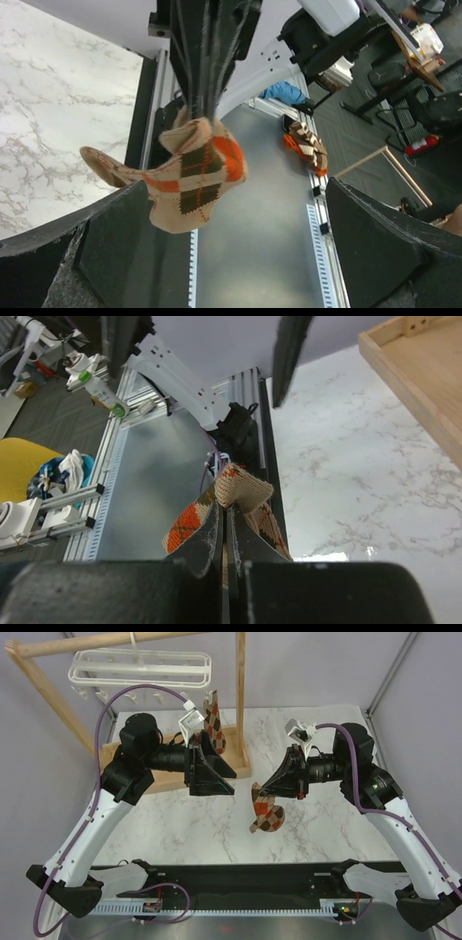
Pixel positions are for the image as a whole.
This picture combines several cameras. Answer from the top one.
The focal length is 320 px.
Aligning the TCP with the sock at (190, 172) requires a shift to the left.
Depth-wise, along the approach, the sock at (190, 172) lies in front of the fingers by 1.2 in.
